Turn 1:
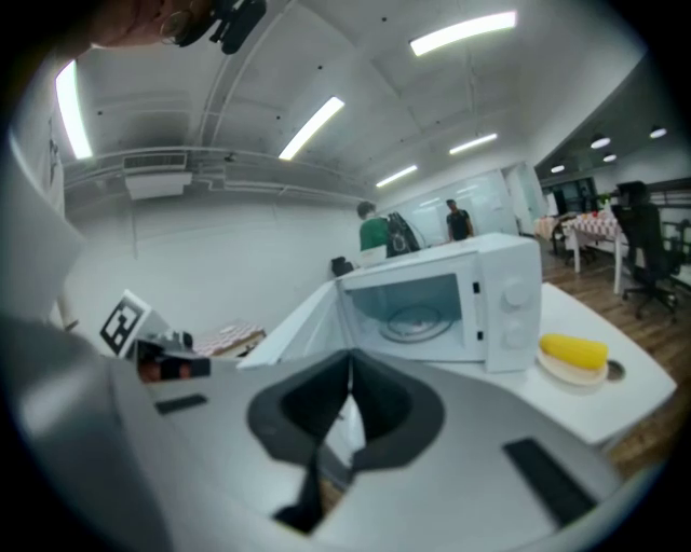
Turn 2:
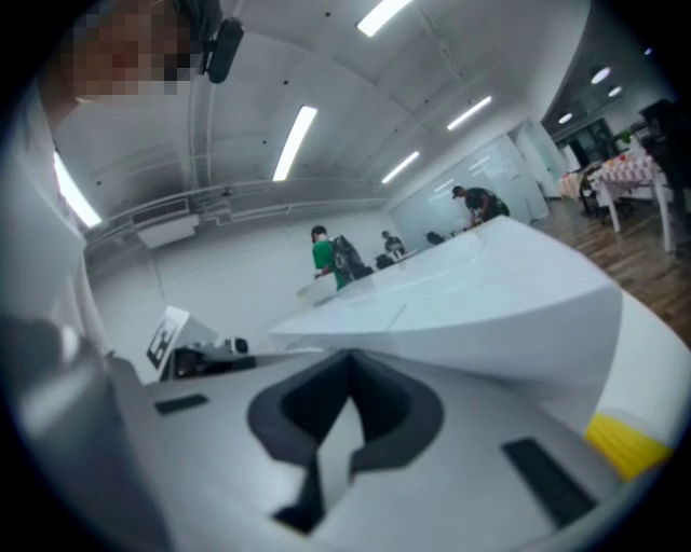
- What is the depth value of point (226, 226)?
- 271 centimetres
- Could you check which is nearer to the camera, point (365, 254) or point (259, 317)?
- point (259, 317)
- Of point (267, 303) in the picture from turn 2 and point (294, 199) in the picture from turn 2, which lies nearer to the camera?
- point (267, 303) in the picture from turn 2
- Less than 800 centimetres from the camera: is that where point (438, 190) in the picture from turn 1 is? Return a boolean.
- true
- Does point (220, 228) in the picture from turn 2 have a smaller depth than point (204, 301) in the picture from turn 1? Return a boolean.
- false
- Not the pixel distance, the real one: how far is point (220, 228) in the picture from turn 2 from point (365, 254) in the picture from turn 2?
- 349 centimetres
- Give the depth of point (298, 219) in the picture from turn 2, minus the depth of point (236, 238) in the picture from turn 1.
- 112 centimetres
